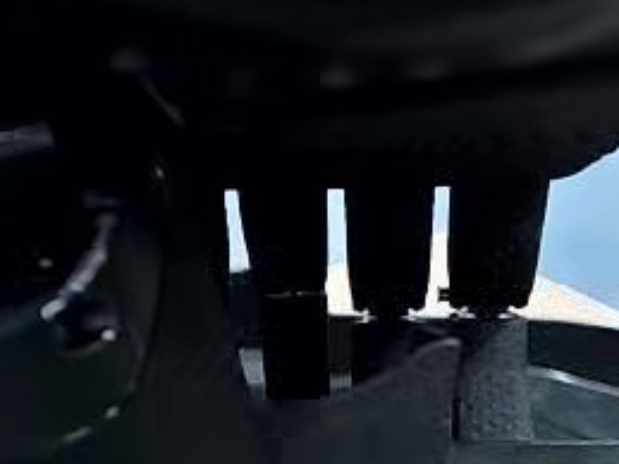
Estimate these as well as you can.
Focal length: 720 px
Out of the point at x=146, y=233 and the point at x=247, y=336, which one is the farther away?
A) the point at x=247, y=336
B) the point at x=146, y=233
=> A) the point at x=247, y=336
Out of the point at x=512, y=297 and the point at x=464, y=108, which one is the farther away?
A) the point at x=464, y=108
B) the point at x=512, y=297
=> B) the point at x=512, y=297
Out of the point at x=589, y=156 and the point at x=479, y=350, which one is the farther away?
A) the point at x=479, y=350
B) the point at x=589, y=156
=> A) the point at x=479, y=350
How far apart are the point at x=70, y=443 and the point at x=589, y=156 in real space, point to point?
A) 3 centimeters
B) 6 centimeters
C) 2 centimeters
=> B) 6 centimeters
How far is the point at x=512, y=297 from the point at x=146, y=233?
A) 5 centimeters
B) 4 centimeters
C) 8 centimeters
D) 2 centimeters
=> C) 8 centimeters
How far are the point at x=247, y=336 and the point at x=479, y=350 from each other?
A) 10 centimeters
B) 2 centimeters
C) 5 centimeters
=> C) 5 centimeters
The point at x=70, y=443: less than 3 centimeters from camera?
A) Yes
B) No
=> B) No
